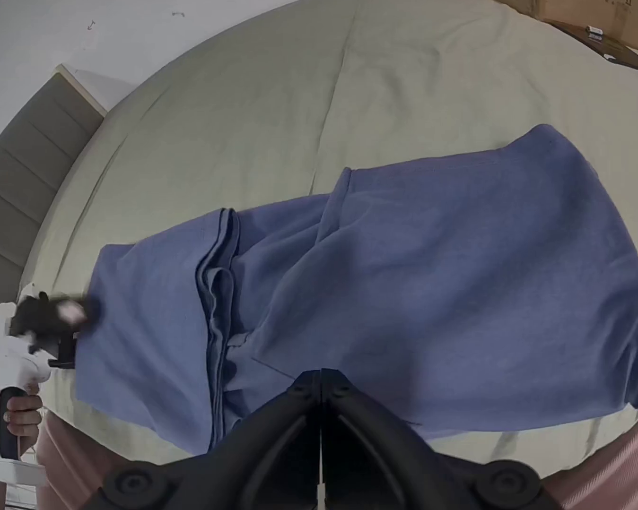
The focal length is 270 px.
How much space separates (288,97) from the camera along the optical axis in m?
0.283

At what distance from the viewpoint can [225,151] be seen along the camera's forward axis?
0.887 feet

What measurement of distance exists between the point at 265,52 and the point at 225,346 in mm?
501

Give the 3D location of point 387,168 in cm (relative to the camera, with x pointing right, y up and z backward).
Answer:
(4.8, 6.1, -17.7)

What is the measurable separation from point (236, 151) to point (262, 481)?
28.0cm

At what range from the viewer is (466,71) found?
22.0 cm

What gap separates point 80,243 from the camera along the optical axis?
12.91 inches

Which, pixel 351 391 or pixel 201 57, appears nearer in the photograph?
pixel 351 391

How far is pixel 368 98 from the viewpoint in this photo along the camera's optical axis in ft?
0.778

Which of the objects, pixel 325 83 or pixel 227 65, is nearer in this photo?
pixel 325 83

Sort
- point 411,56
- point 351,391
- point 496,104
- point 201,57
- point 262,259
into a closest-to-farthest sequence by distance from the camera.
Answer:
1. point 351,391
2. point 262,259
3. point 496,104
4. point 411,56
5. point 201,57

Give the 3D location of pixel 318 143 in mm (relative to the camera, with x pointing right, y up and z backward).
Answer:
(-1, 99, -227)

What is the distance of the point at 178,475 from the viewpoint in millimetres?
43

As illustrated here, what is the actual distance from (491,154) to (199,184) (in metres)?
0.268

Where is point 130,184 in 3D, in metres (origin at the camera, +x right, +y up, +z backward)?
(-0.284, 0.109, -0.334)

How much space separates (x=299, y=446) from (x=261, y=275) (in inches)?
4.41

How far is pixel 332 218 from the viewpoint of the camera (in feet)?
0.543

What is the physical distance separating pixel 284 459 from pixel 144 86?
1.158m

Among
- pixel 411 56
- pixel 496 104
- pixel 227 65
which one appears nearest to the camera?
pixel 496 104

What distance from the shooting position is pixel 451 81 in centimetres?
21.8

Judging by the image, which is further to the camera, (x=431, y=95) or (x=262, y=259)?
(x=431, y=95)

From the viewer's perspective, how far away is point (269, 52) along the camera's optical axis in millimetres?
397

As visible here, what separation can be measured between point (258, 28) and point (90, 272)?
69.9 cm
